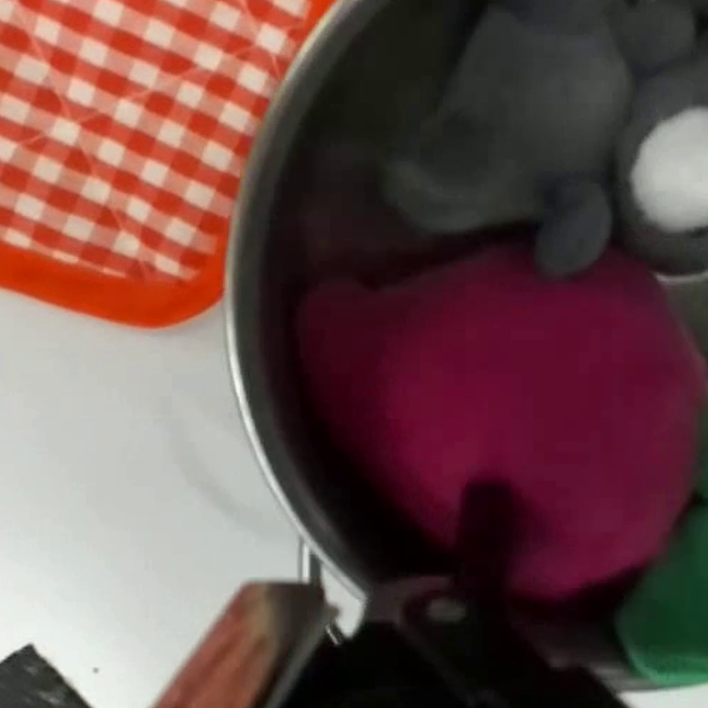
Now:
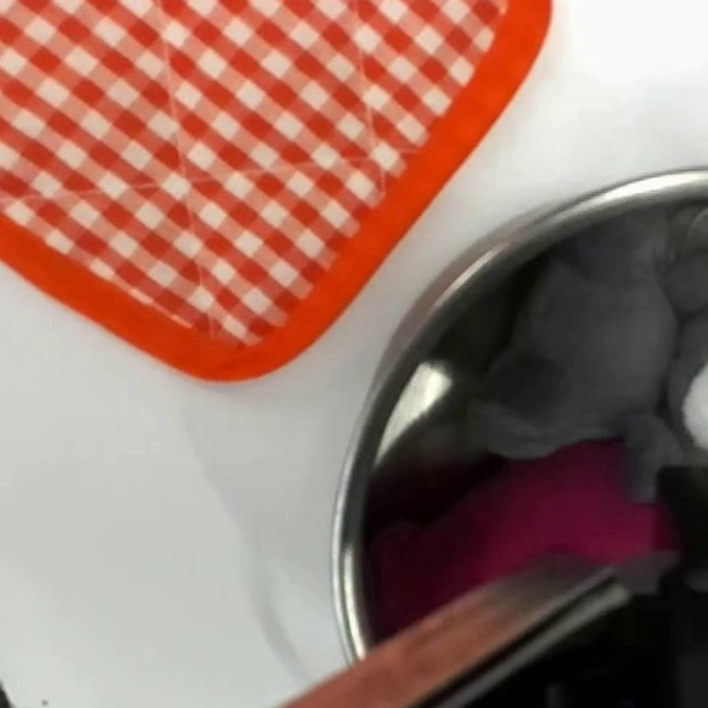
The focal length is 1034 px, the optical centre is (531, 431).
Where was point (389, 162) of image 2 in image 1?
[278, 45]
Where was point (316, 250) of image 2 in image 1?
[225, 161]
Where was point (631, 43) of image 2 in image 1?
out of view
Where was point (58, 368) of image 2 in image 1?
[8, 348]
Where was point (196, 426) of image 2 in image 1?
[160, 375]
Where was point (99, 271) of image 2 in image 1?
[15, 241]
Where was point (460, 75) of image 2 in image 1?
out of view
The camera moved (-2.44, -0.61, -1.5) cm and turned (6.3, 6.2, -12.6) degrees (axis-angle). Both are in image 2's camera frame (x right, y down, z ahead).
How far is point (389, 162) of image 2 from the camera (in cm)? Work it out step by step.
In image 1: (278, 45)
Lens distortion: small
Without the rotation = (278, 45) rotated by (-6.3, -6.2, 12.6) degrees = (247, 103)
Disparity in x = 247 - 389 = -142 px
Pixels from centre = 247 - 531 = -284 px
Depth = (focal length * move right - pixels from centre * move ahead) / disparity = (1034 * (-2.44) - (-284) * (-1.5)) / (-142) = (-2522.96 - 426) / (-142) = -2948.96 / (-142) = 20.8 cm
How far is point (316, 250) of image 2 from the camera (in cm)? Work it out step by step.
In image 1: (225, 161)
Lens distortion: small
Without the rotation = (225, 161) rotated by (-6.3, -6.2, 12.6) degrees = (165, 199)
Disparity in x = 165 - 316 = -151 px
Pixels from centre = 165 - 531 = -366 px
Depth = (focal length * move right - pixels from centre * move ahead) / disparity = (1034 * (-2.44) - (-366) * (-1.5)) / (-151) = (-2522.96 - 549) / (-151) = -3071.96 / (-151) = 20.3 cm
